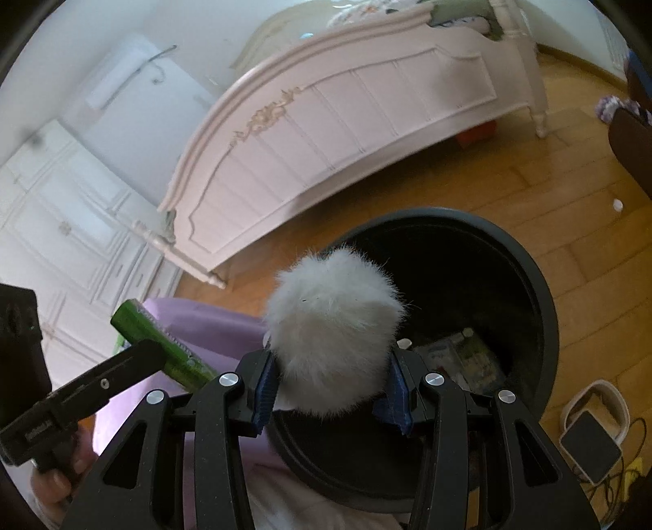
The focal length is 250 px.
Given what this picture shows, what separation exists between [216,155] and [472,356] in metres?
1.000

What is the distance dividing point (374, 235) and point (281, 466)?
280mm

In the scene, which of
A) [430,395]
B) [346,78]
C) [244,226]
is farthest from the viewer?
[244,226]

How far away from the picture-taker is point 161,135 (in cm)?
206.0

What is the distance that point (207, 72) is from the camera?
1932 millimetres

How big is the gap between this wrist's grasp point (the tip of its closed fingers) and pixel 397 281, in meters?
0.220

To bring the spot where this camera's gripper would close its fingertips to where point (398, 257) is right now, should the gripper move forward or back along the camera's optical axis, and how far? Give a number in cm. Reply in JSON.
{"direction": "forward", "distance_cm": 16.5}

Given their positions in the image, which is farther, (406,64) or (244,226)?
(244,226)

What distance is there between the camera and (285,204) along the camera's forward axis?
1038 mm

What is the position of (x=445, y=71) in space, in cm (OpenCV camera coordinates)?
(37.4, -64.2, 54.6)

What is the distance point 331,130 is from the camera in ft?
2.522

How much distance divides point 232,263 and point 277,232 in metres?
0.432

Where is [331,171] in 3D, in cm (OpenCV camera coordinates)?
(1.4, -38.5, 90.9)

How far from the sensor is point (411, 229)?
25.2 centimetres

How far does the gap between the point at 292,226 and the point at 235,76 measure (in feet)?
7.201

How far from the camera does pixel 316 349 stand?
3.59 inches

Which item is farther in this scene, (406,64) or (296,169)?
(296,169)

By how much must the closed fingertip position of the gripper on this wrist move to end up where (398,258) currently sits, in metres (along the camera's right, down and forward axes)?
(0.084, -0.053, 0.167)

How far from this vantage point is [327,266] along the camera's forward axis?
0.110 metres

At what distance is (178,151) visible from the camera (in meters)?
2.249

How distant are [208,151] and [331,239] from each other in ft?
2.073

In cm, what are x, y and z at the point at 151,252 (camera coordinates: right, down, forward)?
(-178.5, -19.6, 208.4)

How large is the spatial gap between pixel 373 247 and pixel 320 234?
87.2cm

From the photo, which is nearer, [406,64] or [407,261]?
[407,261]

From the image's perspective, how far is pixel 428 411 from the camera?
7.1 centimetres

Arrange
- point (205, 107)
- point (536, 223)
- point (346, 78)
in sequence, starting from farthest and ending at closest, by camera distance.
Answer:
point (205, 107)
point (346, 78)
point (536, 223)

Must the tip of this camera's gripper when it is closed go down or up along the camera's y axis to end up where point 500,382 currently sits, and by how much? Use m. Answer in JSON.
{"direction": "down", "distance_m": 0.125}
